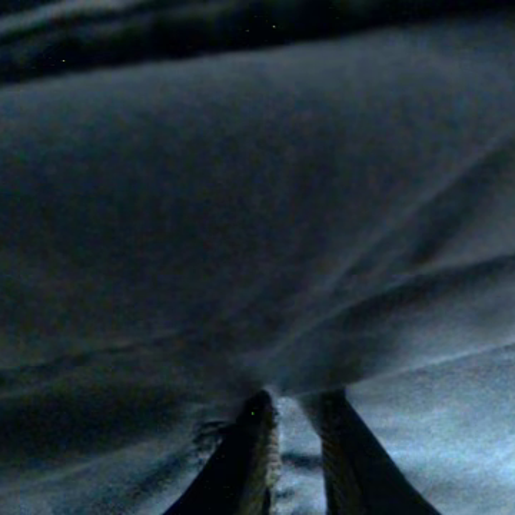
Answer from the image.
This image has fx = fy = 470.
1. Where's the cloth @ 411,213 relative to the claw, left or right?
right
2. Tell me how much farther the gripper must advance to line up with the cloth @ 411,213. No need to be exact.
2 centimeters
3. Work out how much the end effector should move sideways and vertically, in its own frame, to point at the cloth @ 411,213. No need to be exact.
2 centimeters to the right, 4 centimeters up
